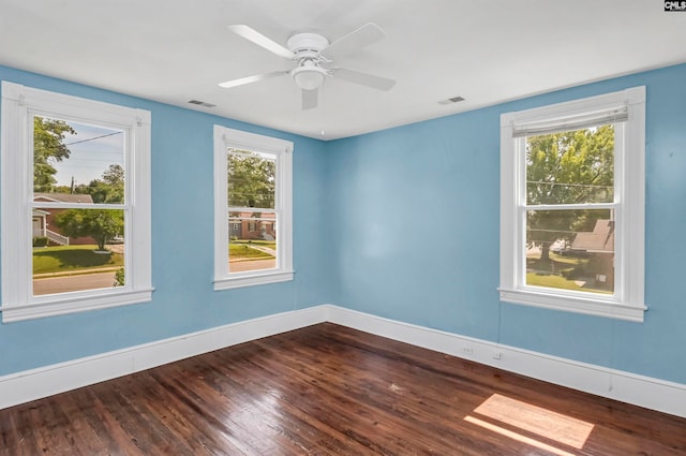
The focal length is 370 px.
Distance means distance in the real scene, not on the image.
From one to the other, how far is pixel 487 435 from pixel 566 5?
2.68 metres

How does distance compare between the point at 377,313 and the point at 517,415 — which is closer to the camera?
the point at 517,415

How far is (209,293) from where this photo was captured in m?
4.13

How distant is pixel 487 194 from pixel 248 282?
9.52 ft

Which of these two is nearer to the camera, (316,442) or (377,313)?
(316,442)

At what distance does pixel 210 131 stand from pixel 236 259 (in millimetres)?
1504

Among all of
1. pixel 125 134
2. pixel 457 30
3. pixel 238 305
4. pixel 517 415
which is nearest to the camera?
pixel 457 30

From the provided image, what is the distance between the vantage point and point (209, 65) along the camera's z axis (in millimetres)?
2809

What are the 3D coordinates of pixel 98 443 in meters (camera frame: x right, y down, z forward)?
(-1.60, 1.41, 2.41)

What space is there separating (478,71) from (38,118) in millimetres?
3620

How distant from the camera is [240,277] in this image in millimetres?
4406

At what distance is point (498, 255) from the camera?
3703 millimetres

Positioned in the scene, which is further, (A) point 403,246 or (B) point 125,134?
(A) point 403,246

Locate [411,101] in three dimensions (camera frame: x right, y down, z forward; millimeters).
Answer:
(666, -1238, 3611)

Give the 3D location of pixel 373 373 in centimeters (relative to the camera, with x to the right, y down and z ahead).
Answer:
(29, 141, 356)

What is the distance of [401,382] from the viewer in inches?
132

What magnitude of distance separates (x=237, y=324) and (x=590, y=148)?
13.2 ft

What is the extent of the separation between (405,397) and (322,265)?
2.60 meters

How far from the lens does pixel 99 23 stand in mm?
2201

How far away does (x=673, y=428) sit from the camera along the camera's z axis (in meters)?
2.58

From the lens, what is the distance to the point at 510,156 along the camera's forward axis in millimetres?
3607

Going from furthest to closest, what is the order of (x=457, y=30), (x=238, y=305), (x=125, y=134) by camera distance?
(x=238, y=305) → (x=125, y=134) → (x=457, y=30)

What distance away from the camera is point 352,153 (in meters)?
5.11
